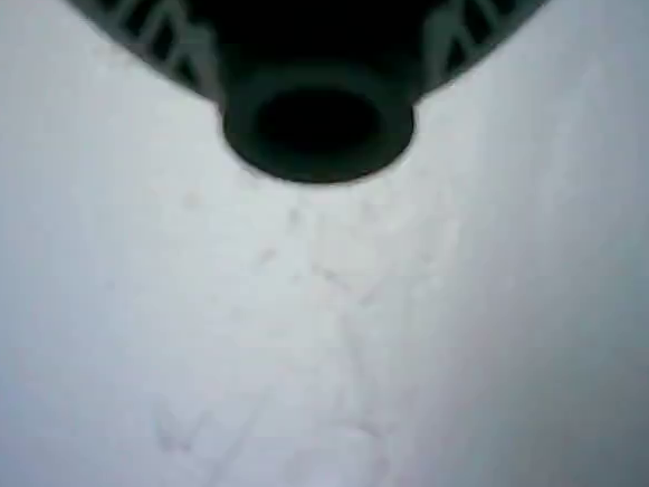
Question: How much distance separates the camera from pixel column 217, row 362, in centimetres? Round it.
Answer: 23

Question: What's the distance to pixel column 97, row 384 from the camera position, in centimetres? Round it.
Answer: 23

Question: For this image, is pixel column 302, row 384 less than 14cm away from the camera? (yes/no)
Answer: no

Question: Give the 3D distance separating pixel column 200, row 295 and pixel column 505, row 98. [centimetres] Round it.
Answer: 17

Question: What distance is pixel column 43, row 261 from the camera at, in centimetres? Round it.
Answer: 22

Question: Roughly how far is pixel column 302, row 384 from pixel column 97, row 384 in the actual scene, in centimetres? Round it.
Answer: 9

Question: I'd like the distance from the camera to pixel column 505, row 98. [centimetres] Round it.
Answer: 24

